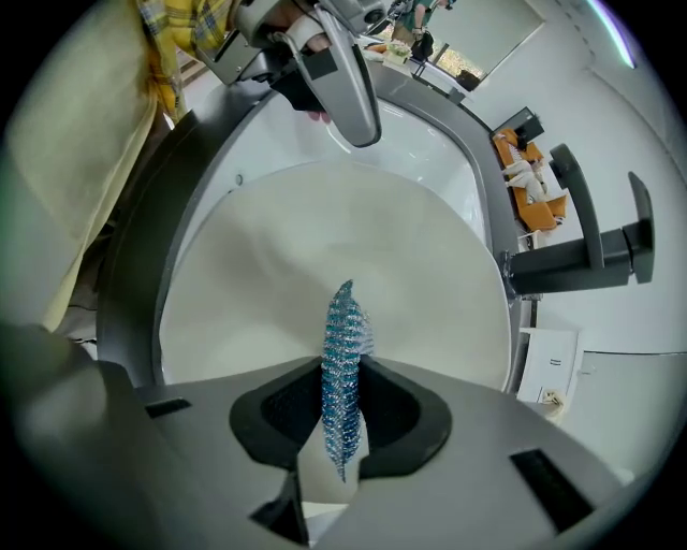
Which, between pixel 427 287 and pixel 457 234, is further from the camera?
pixel 427 287

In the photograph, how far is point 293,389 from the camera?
0.218 feet

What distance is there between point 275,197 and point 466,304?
23.8cm

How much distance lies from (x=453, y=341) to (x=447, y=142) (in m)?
0.308

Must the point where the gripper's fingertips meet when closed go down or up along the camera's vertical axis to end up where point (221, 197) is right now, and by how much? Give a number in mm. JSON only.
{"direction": "up", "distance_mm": 122}

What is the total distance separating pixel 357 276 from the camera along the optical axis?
0.211m

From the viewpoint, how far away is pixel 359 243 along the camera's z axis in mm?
214

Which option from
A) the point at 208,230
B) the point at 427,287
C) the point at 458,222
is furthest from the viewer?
the point at 427,287

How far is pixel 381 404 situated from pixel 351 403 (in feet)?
0.065

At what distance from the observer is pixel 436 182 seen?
0.238m

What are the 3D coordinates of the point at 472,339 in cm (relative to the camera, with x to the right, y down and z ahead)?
(13.9, 7.2, 14.2)

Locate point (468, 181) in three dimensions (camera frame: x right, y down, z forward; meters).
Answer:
(0.196, -0.146, 0.198)

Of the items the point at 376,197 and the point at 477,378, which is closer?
the point at 477,378

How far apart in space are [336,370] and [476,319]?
16.1cm

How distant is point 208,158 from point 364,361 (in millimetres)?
191

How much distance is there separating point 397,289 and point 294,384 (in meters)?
0.171

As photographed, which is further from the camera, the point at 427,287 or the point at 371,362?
the point at 427,287

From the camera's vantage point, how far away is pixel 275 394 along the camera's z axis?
5.6cm

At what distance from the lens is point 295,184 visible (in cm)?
15.3

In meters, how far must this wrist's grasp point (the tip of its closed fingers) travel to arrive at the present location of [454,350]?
0.143

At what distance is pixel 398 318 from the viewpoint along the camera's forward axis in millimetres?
196

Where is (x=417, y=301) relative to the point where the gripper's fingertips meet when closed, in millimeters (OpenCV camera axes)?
(101, -18, 91)

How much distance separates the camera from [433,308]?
18.6cm

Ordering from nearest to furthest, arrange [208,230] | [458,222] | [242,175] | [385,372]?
1. [385,372]
2. [208,230]
3. [242,175]
4. [458,222]

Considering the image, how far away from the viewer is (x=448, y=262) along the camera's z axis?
0.597ft

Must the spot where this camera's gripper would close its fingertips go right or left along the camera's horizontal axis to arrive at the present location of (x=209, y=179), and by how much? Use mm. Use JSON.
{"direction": "left", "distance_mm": 102}

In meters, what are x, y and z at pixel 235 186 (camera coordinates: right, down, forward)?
(-0.105, -0.085, 0.129)
